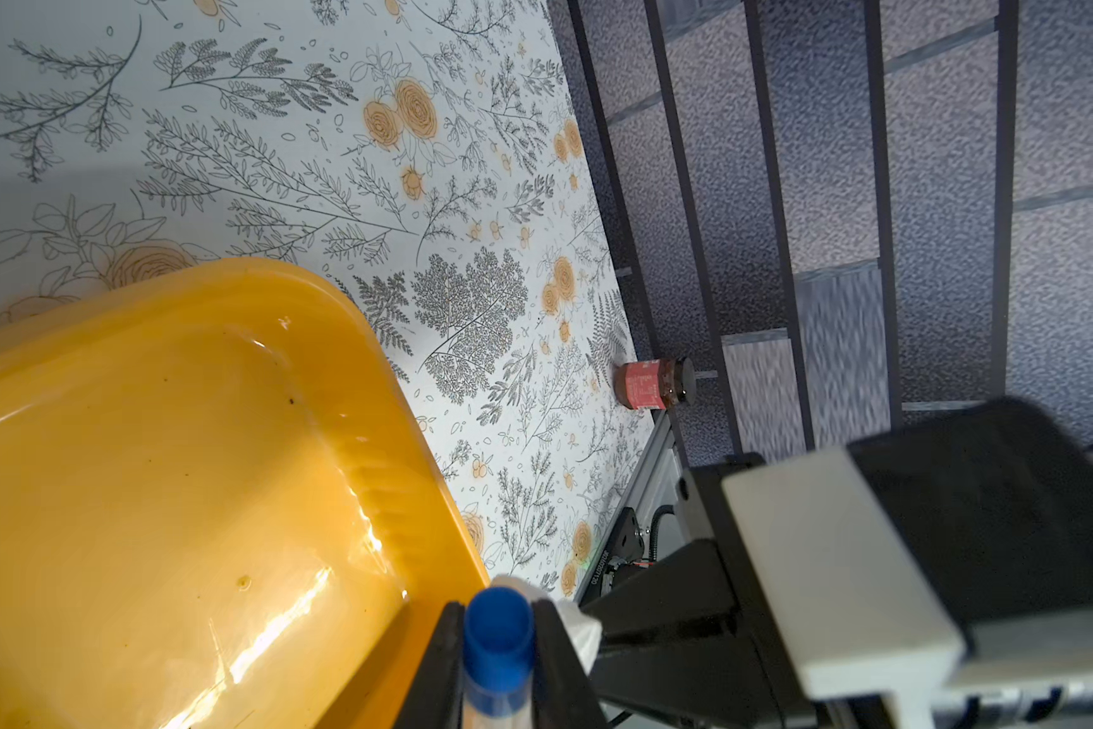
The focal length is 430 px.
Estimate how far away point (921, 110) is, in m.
0.406
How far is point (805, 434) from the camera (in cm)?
59.5
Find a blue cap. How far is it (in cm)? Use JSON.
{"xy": [500, 649], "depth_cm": 8.1}
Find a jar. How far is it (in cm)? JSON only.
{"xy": [648, 383], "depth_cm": 50.7}
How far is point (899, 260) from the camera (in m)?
0.461
